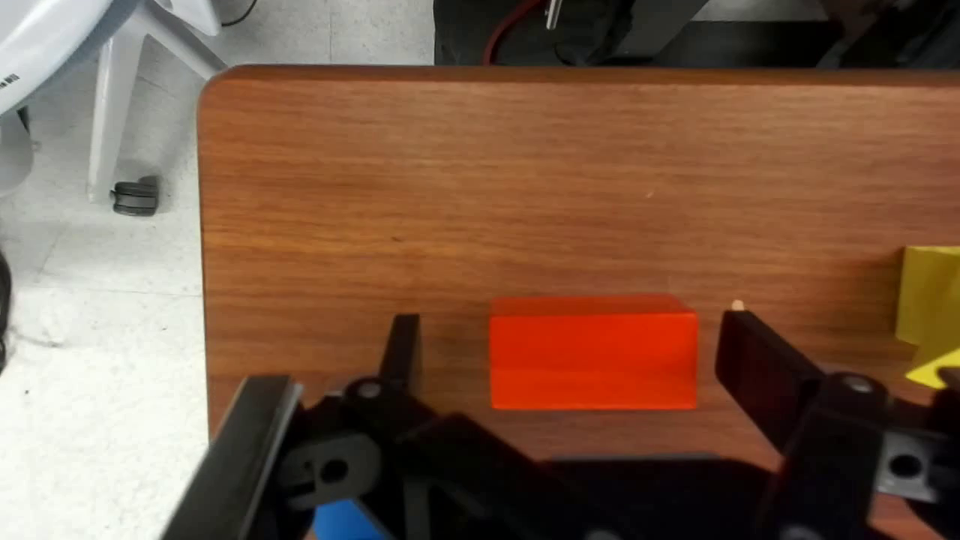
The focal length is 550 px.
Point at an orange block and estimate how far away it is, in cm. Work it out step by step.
Pixel: (592, 362)
Opposite edges: (489, 352), (697, 352)
Apparent size = 697 - 489 = 208 px
Physical size ≈ 5.8 cm
Depth = focal length × physical size / apparent size = 550 × 5.8 / 208 = 15.3 cm
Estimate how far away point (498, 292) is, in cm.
18.6
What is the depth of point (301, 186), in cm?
18.7
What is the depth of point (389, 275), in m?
0.188
